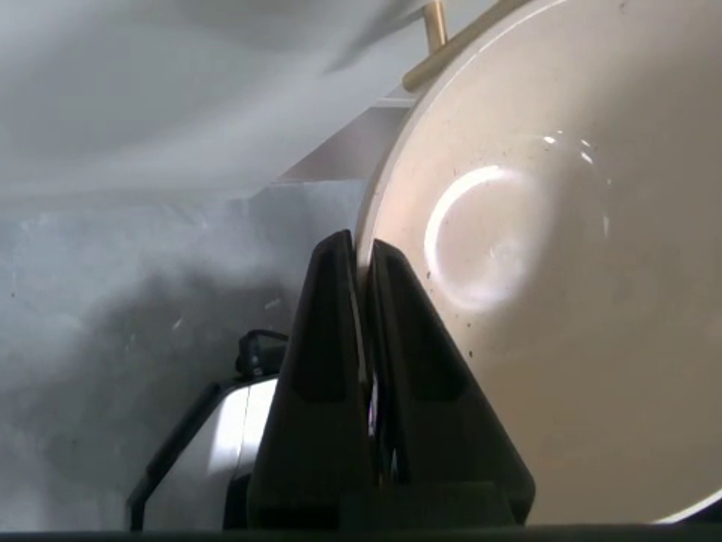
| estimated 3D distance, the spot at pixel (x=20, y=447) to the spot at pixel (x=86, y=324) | 18.0 centimetres |
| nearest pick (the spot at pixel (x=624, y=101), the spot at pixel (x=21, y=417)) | the spot at pixel (x=624, y=101) |
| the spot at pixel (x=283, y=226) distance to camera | 78.9 centimetres |
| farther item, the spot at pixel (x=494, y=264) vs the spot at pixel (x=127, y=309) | the spot at pixel (x=127, y=309) |
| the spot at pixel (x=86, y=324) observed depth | 64.0 centimetres |
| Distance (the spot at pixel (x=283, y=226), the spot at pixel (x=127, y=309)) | 27.0 centimetres |
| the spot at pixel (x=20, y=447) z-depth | 60.3 centimetres |
